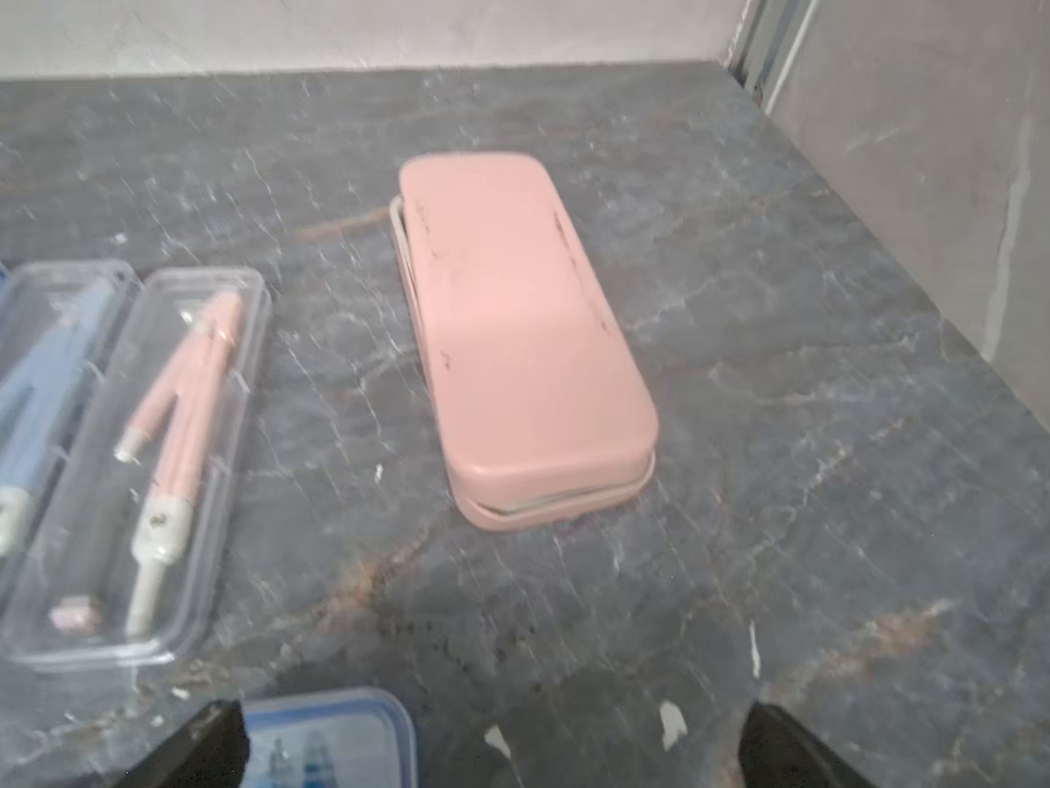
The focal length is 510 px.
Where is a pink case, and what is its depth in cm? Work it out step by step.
Pixel: (525, 330)
Opposite edges: (420, 355), (612, 310)
Apparent span = √((612 - 420)² + (355 - 310)²) = 197 px
Actual span ≈ 7.2 cm
Distance = focal length · actual span / apparent span = 510 · 7.2 / 197 = 18.6 cm
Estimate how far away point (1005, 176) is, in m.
0.266
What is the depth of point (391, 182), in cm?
26.9
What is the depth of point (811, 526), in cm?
17.7
